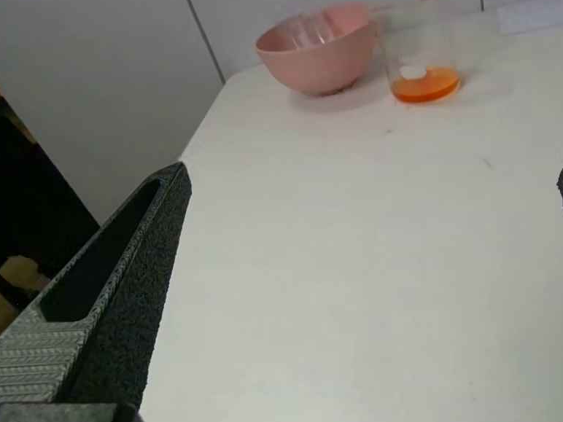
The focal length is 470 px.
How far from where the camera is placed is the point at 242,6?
0.678m

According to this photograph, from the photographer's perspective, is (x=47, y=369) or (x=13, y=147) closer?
(x=47, y=369)

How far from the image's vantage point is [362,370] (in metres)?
0.267

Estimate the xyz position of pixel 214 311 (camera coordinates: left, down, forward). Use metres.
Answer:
(0.046, 0.071, 0.345)

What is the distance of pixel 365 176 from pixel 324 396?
0.197m

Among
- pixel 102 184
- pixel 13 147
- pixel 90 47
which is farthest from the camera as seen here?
pixel 13 147

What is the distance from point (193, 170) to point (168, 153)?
397 mm

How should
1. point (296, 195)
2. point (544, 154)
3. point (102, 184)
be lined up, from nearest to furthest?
1. point (544, 154)
2. point (296, 195)
3. point (102, 184)

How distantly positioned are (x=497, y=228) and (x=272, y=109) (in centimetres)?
33.1

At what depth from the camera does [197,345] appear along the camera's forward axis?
1.073ft

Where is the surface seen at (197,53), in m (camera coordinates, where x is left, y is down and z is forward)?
(0.128, -0.245, 0.741)

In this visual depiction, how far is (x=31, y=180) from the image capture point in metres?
1.164

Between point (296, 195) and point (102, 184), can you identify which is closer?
point (296, 195)

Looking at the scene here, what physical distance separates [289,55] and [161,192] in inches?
16.85

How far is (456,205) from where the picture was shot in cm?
33.6

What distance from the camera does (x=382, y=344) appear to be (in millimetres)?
273

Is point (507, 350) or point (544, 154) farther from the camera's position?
point (544, 154)

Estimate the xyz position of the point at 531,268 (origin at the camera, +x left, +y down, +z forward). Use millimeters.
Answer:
(-153, 36, 272)

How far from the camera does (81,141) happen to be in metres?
0.901

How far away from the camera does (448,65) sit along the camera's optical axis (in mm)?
445

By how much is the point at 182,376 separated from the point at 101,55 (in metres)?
0.617

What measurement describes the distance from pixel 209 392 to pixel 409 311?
130 millimetres

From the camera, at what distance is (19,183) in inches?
44.71
